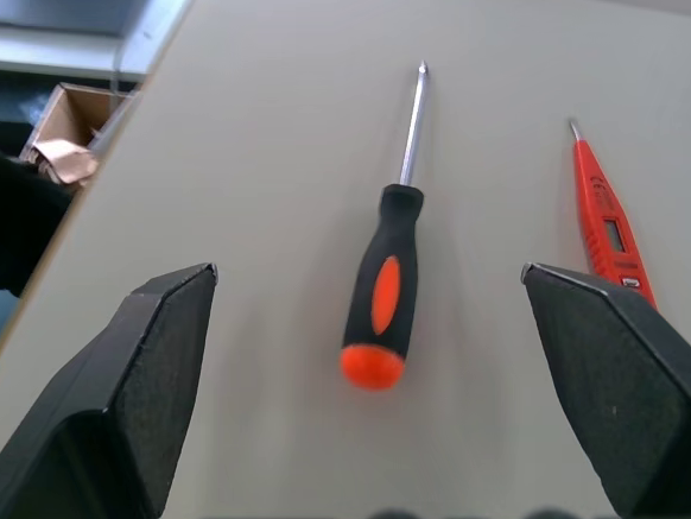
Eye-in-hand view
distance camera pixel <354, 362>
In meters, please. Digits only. 0.155
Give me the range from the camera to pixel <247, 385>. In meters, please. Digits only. 0.156
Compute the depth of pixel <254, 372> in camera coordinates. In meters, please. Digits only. 0.158
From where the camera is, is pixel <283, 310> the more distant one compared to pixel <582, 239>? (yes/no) No.
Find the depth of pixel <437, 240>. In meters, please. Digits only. 0.191
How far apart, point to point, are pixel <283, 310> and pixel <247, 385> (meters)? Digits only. 0.029
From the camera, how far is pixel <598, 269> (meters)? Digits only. 0.186
